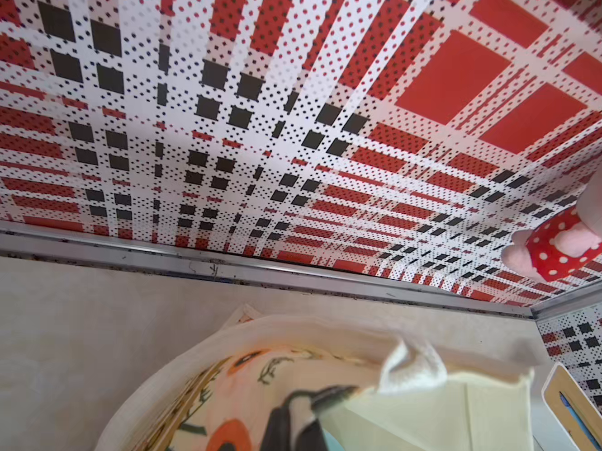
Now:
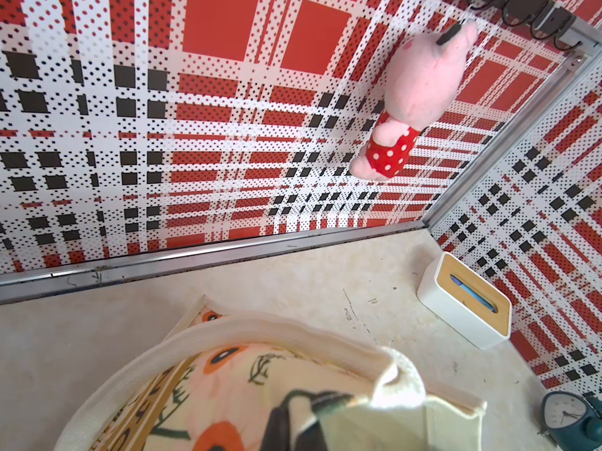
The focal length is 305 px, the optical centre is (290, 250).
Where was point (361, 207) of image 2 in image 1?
[473, 277]
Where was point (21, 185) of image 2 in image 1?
[191, 179]
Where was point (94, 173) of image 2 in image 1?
[253, 184]
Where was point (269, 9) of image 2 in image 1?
[503, 85]
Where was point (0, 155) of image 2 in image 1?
[189, 152]
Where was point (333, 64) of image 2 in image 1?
[534, 147]
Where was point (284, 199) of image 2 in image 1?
[402, 248]
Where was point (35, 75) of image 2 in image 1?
[255, 97]
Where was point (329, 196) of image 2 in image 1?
[446, 258]
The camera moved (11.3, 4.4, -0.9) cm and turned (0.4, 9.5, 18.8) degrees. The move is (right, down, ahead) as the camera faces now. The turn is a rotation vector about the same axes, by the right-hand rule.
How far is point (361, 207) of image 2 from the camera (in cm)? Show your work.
Same point in image 1: (473, 277)
Lens distortion: small
With the camera's turn undone = (473, 277) rotated by (-0.4, -9.5, -18.8) degrees = (410, 229)
Disparity in x = 410 − 361 = 49 px
Pixels from centre = 410 − 290 = 120 px
Depth = (focal length × move right − pixels from centre × move ahead) ÷ disparity = (305 × 11.3 − 120 × (-0.9)) ÷ 49 = (3446.5 − (-108)) ÷ 49 = 3554.5 ÷ 49 = 72.5 cm
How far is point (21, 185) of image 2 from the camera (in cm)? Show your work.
Same point in image 1: (191, 179)
Lens distortion: small
With the camera's turn undone = (191, 179) rotated by (-0.4, -9.5, -18.8) degrees = (113, 223)
Disparity in x = 113 − 21 = 92 px
Pixels from centre = 113 − 290 = -177 px
Depth = (focal length × move right − pixels from centre × move ahead) ÷ disparity = (305 × 11.3 − (-177) × (-0.9)) ÷ 92 = (3446.5 − 159.3) ÷ 92 = 3287.2 ÷ 92 = 35.7 cm
